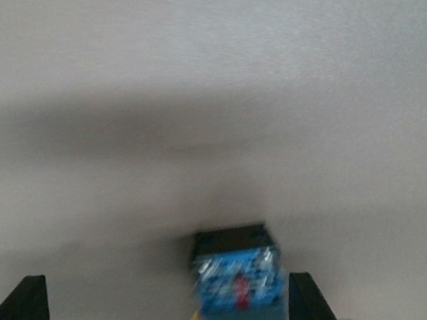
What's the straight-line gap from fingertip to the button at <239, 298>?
2.9 cm
